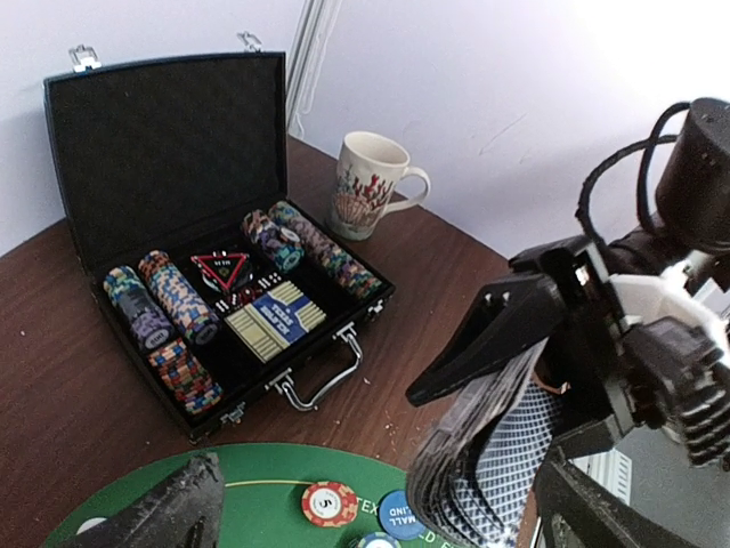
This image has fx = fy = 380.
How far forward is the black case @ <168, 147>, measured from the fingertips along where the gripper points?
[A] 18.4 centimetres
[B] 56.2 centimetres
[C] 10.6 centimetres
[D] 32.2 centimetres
D
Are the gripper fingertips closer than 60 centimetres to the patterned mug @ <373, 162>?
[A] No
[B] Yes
B
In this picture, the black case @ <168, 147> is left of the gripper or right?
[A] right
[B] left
B
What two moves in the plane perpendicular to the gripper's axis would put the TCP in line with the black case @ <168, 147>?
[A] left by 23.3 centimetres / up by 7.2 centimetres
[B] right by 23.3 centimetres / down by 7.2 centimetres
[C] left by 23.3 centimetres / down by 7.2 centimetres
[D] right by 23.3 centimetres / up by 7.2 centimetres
A
